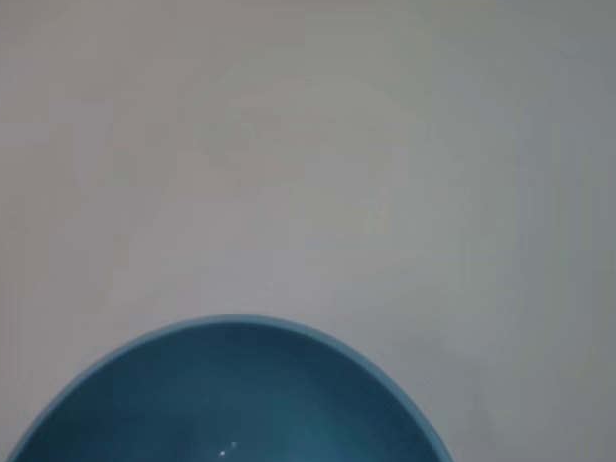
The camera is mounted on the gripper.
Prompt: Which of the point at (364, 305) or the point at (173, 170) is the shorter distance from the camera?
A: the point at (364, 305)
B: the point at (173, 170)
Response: A

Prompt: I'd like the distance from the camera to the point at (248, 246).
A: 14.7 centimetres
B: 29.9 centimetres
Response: B

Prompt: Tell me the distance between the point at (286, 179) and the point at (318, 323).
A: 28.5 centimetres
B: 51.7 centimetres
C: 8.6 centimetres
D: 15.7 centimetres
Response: C

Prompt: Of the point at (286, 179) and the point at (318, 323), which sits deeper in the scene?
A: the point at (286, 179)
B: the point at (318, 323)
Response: A

